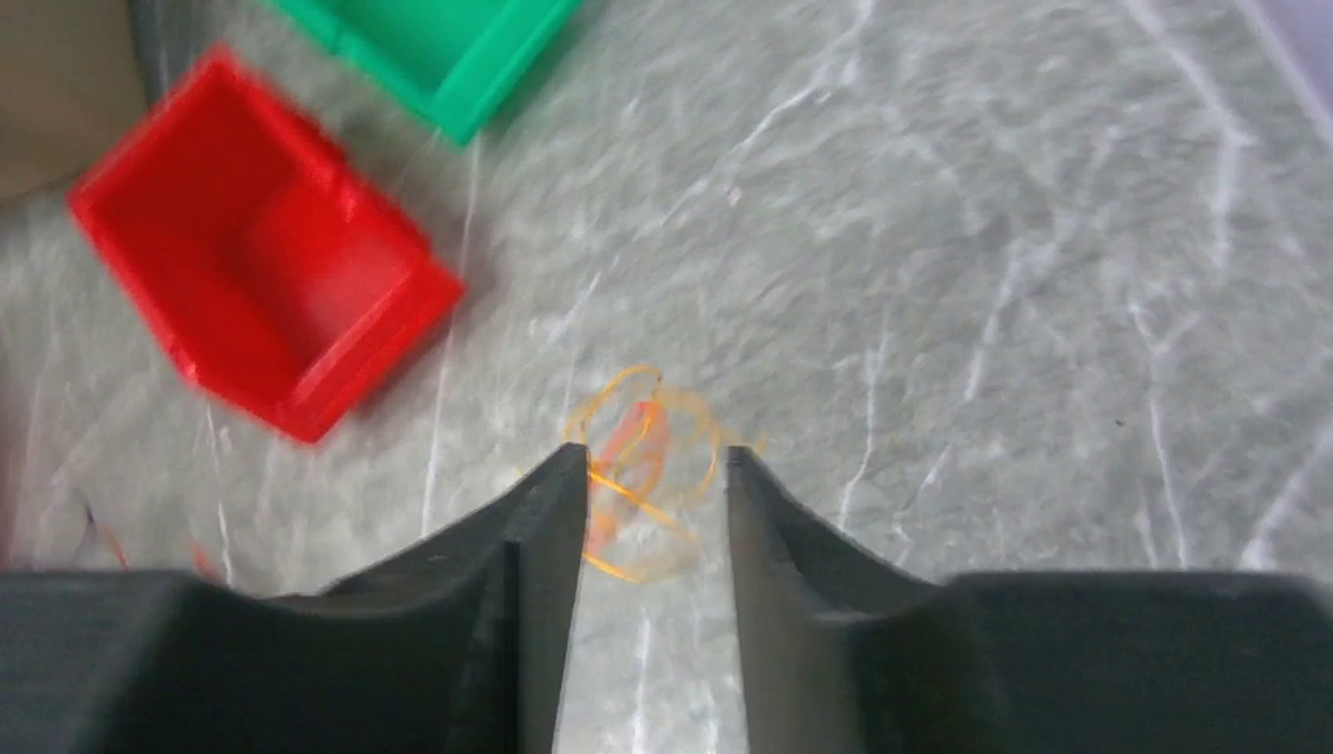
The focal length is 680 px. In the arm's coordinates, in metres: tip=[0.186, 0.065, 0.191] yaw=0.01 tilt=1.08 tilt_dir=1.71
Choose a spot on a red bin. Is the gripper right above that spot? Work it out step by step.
Red bin: at (285, 281)
Spot straight below the gripper: (758, 487)
Offset right in the image ≈ -0.283 m
Offset up in the image ≈ 0.124 m
Image right, in the arm's axes = (cos(yaw), sin(yaw)) = (cos(0.01), sin(0.01)) = (1.000, 0.010)
Image up, in the arm's axes = (-sin(yaw), cos(yaw)) = (-0.010, 1.000)
Move = offset right · image right + offset up · image up = -0.283 · (1.000, 0.010) + 0.124 · (-0.010, 1.000) = (-0.284, 0.121) m
Goal = tip + move = (0.186, 0.065) + (-0.284, 0.121) = (-0.098, 0.186) m
Length of the move = √((-0.284)² + 0.121²) = 0.309 m
Lined up (within 0.02 m)? 0.309 ≥ 0.02, so no
